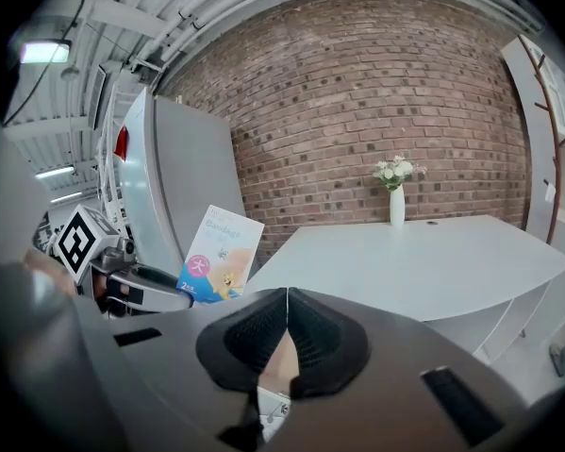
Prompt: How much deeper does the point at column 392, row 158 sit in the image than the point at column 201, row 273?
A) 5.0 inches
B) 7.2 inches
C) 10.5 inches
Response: C) 10.5 inches

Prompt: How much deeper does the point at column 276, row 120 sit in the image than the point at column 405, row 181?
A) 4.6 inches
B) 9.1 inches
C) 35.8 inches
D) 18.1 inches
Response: A) 4.6 inches

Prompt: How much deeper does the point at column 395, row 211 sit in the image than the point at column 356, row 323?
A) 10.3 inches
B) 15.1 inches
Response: B) 15.1 inches

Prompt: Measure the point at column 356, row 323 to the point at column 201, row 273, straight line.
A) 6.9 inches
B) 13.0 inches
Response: A) 6.9 inches

